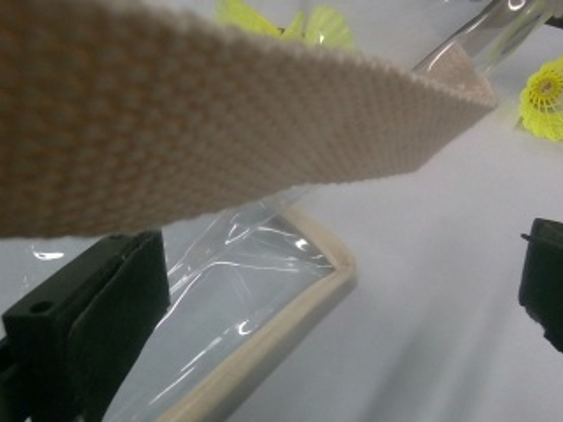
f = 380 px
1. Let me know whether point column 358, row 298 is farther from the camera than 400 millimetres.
No
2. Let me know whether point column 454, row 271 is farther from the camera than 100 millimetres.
Yes
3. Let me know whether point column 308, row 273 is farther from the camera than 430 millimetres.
No
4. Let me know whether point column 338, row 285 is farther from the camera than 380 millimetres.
No
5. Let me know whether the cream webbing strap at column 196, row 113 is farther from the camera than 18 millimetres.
Yes
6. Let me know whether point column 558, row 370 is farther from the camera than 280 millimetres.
No
